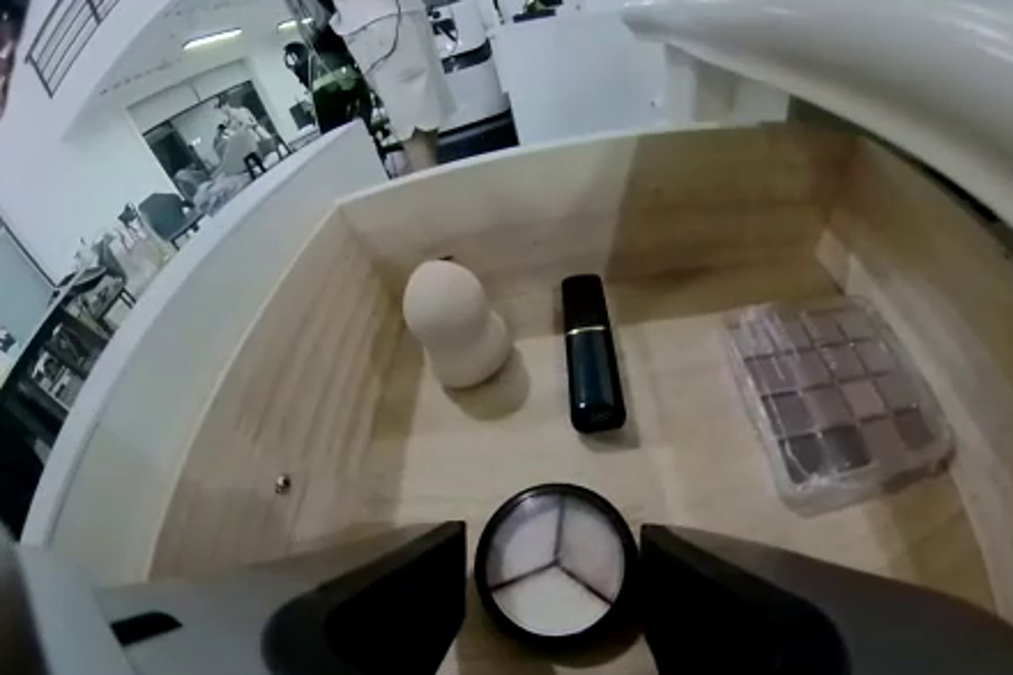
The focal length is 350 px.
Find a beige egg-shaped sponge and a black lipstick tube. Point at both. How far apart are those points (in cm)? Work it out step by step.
Beige egg-shaped sponge: pixel (457, 323), depth ≈ 13.3 cm
Black lipstick tube: pixel (595, 355), depth ≈ 13.6 cm
Offset across the image ≈ 5.6 cm
Depth offset = 13.6 - 13.3 = 0.3 cm
Total distance = sqrt(offset across the image^2 + depth offset^2) = sqrt(5.6^2 + 0.3^2) = 5.6 cm
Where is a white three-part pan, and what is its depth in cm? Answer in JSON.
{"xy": [555, 577], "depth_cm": 9.5}
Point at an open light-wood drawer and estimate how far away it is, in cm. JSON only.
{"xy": [282, 420], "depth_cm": 10.3}
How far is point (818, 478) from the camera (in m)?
0.104
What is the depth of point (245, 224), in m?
0.098
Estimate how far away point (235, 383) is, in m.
0.087
